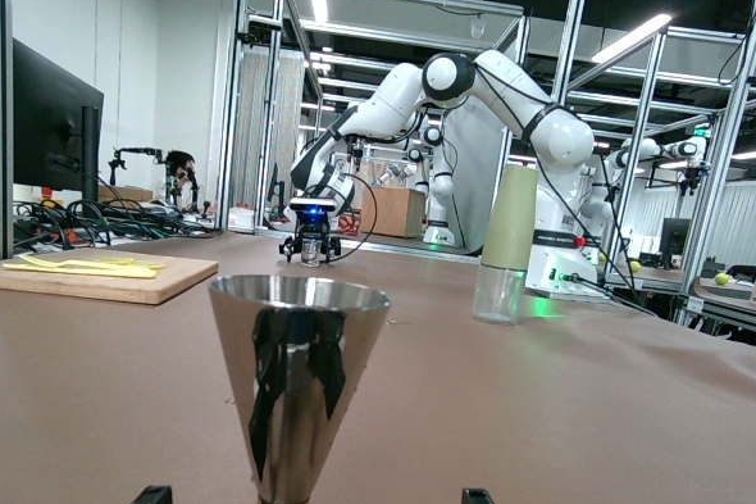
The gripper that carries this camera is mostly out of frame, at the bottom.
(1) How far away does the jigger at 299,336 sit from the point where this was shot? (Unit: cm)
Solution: 10.8
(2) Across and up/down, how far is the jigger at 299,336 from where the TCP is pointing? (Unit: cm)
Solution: 0.1 to the left, 6.1 up
